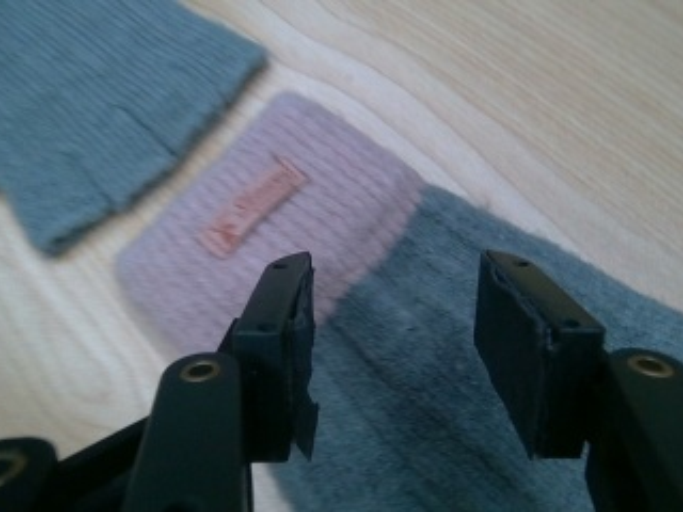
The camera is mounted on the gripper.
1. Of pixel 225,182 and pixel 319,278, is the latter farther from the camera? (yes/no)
No.
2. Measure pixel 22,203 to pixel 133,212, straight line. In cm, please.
3.2
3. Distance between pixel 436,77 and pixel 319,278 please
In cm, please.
8.4
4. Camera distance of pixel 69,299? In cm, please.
13.9
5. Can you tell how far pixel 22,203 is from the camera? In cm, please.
14.2
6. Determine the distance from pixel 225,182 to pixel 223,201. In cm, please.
0.7
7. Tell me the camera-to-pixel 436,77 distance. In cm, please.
15.7
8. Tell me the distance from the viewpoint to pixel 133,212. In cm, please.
14.7
